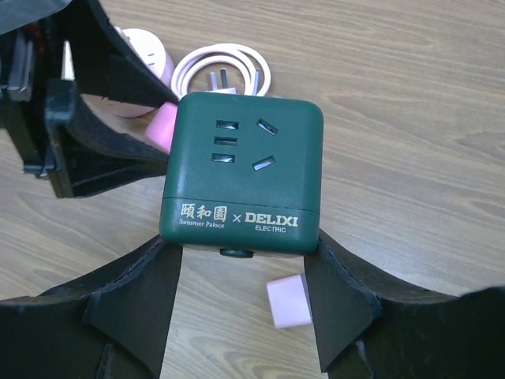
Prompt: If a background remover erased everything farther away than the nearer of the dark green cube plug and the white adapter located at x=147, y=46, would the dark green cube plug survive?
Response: Yes.

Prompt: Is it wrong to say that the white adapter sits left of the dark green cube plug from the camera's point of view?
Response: No.

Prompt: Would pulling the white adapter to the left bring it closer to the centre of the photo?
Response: No.

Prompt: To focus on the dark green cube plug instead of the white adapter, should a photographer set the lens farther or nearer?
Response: Nearer.

